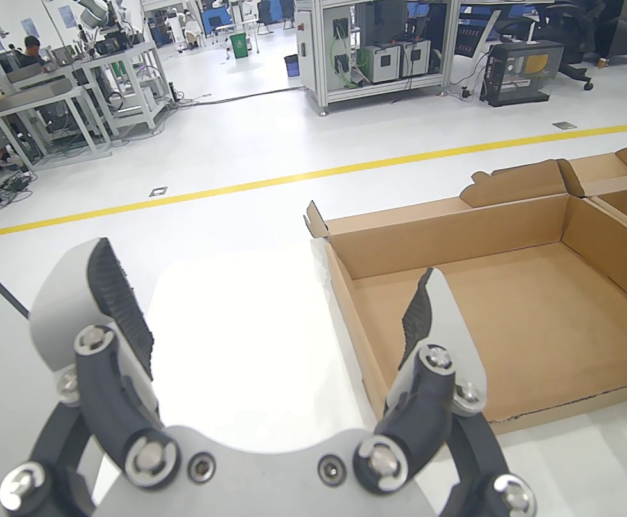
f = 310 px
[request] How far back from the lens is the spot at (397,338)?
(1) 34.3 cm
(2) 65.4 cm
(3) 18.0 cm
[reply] (1) 34.3 cm
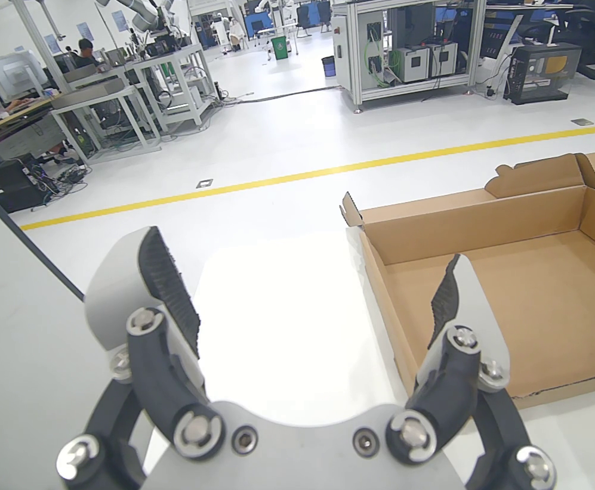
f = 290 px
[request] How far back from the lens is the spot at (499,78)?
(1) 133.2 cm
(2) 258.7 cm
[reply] (2) 258.7 cm
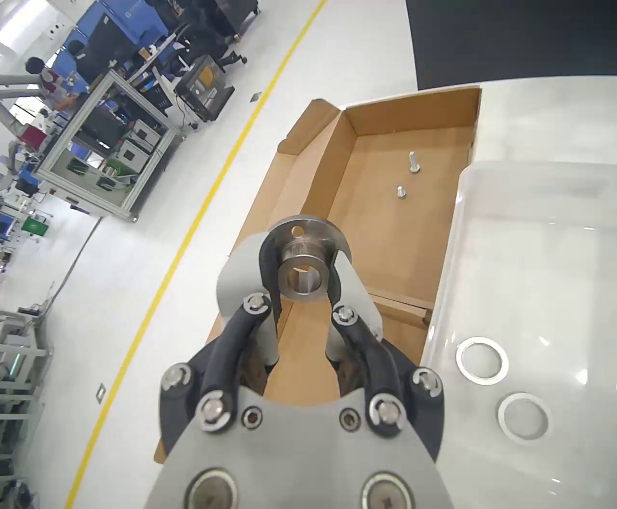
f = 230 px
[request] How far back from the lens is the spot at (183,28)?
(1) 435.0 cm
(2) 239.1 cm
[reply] (2) 239.1 cm
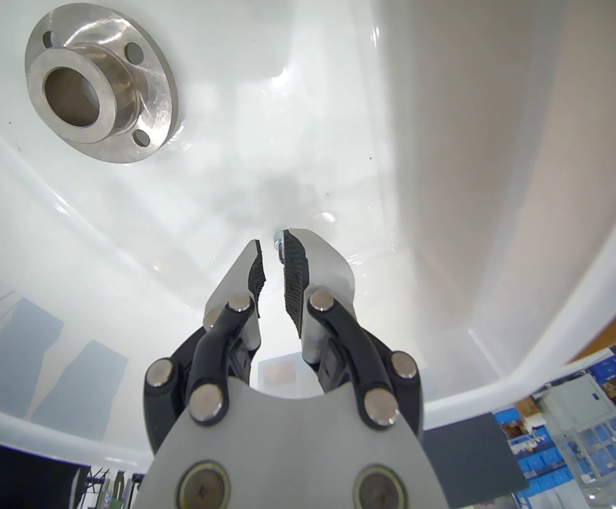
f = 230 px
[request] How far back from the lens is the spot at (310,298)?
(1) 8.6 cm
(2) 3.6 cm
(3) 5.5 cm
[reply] (1) 8.6 cm
